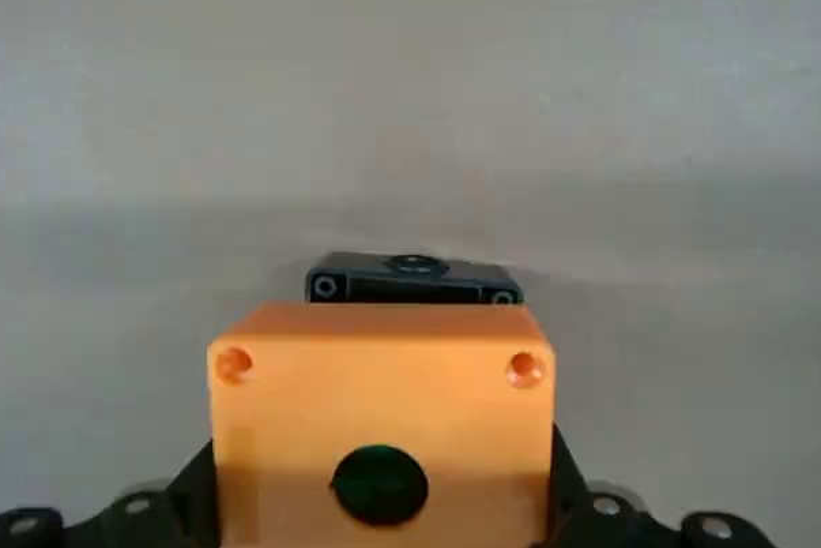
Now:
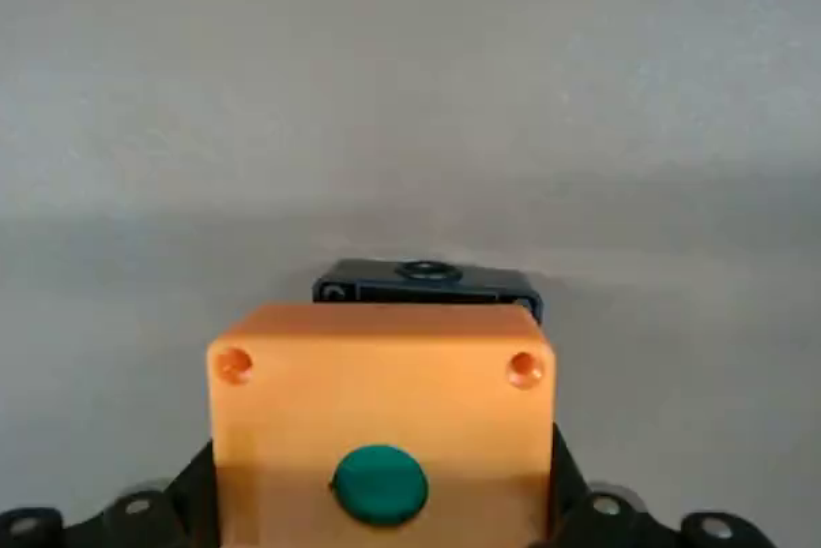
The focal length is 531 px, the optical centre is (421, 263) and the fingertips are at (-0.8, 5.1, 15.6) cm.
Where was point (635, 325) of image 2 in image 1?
[617, 320]
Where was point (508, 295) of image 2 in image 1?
[491, 287]
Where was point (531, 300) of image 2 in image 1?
[513, 293]
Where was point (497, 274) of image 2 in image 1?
[482, 268]
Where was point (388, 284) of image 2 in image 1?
[377, 276]
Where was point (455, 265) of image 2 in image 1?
[442, 259]
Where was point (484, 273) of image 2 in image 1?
[469, 267]
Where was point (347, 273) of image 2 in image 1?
[338, 265]
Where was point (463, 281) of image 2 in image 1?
[450, 274]
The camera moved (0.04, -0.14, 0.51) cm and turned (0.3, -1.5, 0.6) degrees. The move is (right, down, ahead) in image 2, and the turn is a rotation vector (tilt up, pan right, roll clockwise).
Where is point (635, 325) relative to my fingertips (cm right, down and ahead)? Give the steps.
Same point in image 1: (617, 320)
Lens distortion: small
Corrected for the turn = (617, 320) rotated by (-0.3, 1.5, -0.6) degrees = (634, 321)
Parallax in y = 321 − 325 = -4 px, too small to triangulate
Depth by eye ≈ 19.0 cm
Right of the camera = (x − centre x) × depth / focal length = (635 − 421) × 19.0 / 531 = 7.7 cm
Down from the camera = (y − centre y) × depth / focal length = (325 − 263) × 19.0 / 531 = 2.2 cm
From the fingertips = (right, down, depth) − fingertips = (7.7, 2.2, 19.0) − (-0.8, 5.1, 15.6) = (8.5, -2.9, 3.4) cm
Would closing now pinch that exact spot? no
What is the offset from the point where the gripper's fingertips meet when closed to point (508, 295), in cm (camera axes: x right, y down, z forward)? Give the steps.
Same point in image 1: (491, 287)
Lens distortion: small
Corrected for the turn = (491, 287) rotated by (-0.3, 1.5, -0.6) degrees = (505, 289)
Parallax in y = 289 − 295 = -6 px, too small to triangulate
Depth by eye ≈ 16.1 cm
Right of the camera = (x − centre x) × depth / focal length = (508 − 421) × 16.1 / 531 = 2.6 cm
Down from the camera = (y − centre y) × depth / focal length = (295 − 263) × 16.1 / 531 = 1.0 cm
From the fingertips = (right, down, depth) − fingertips = (2.6, 1.0, 16.1) − (-0.8, 5.1, 15.6) = (3.4, -4.1, 0.5) cm
Would closing now pinch that exact spot? no
